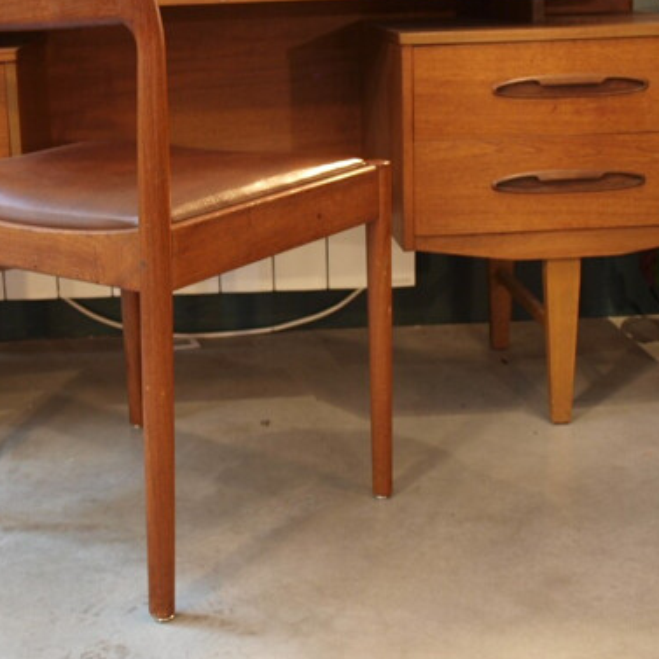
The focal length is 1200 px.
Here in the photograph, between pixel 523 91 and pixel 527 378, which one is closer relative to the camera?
pixel 523 91

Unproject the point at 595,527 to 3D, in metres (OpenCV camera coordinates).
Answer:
(0.33, 0.25, 1.58)

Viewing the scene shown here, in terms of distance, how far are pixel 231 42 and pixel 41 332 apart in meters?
0.72

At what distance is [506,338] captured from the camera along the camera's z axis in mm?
2256

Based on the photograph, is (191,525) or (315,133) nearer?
(191,525)

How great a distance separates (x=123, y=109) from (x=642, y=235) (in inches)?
34.3

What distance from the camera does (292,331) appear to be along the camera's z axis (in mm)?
2382

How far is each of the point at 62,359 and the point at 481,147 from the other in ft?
3.09

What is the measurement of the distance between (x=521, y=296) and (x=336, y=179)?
0.69 m

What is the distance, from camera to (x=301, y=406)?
199 cm

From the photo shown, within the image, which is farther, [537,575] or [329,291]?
[329,291]

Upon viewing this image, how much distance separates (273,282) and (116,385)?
36cm

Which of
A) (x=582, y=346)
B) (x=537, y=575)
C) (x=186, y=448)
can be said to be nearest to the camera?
(x=537, y=575)

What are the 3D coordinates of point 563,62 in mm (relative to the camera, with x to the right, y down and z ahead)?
(325, -371, 1671)

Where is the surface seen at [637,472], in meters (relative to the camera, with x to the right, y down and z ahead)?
(0.42, 0.20, 1.74)

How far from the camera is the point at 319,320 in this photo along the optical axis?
2406 mm

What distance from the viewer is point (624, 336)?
2328mm

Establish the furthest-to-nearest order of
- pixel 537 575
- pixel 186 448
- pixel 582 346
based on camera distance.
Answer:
pixel 582 346 > pixel 186 448 > pixel 537 575

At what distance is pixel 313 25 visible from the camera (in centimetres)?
204

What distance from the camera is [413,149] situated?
1.69 m

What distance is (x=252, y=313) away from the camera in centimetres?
237

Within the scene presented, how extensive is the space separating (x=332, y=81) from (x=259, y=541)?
2.87 ft

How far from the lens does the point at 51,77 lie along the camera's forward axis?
6.51 feet
